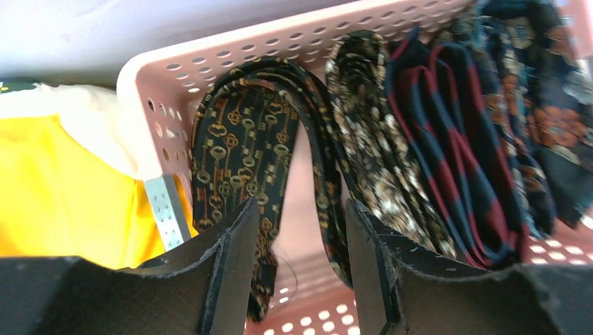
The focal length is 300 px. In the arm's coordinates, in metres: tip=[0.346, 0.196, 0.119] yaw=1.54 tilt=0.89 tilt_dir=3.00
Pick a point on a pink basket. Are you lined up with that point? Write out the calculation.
Pink basket: at (167, 76)
Spot straight below the gripper: (284, 192)
Offset right in the picture ≈ -0.076 m
Offset up in the picture ≈ 0.074 m
Picture right, in the arm's axes = (cos(yaw), sin(yaw)) = (cos(1.54), sin(1.54)) = (0.031, 1.000)
Picture up, in the arm's axes = (-sin(yaw), cos(yaw)) = (-1.000, 0.031)
Move = offset right · picture right + offset up · picture up = -0.076 · (0.031, 1.000) + 0.074 · (-1.000, 0.031) = (-0.076, -0.074) m
New position = tip + move = (0.346, 0.196) + (-0.076, -0.074) = (0.270, 0.122) m
Distance to move = √((-0.076)² + (-0.074)²) = 0.106 m
Lined up (within 0.02 m)? 0.106 ≥ 0.02, so no
